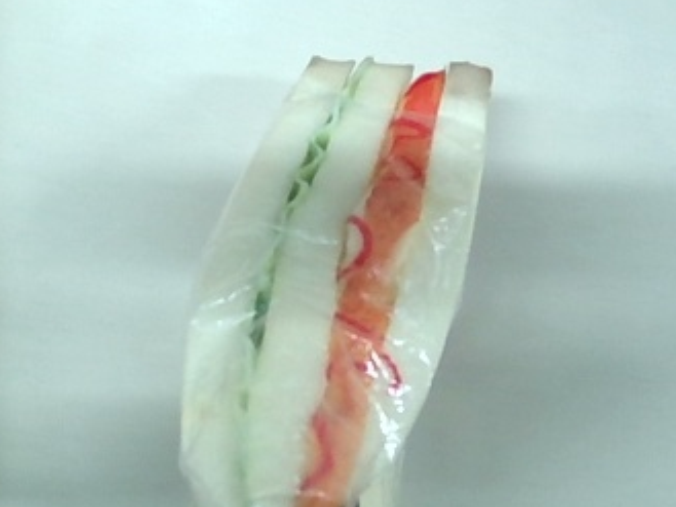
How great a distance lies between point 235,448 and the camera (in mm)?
126

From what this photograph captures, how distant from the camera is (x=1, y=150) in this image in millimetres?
239

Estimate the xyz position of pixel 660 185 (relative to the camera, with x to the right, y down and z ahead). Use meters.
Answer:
(0.101, -0.021, 0.248)

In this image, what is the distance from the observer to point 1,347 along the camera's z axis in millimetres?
253

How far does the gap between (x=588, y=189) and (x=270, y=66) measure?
4.14 inches

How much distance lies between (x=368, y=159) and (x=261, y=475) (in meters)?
0.062

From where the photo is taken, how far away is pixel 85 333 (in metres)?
0.252

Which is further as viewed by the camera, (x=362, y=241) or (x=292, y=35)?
(x=292, y=35)

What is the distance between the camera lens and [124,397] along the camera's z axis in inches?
10.14

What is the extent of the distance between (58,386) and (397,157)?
0.516 feet

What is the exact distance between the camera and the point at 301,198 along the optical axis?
5.83 inches

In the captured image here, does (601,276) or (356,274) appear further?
(601,276)

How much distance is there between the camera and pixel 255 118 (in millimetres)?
239

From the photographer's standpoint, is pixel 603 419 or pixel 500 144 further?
pixel 603 419

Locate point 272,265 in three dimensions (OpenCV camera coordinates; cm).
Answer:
(-1.2, 0.2, 14.1)

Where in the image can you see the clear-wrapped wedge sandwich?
[338,321]

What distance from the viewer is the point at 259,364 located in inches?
5.22
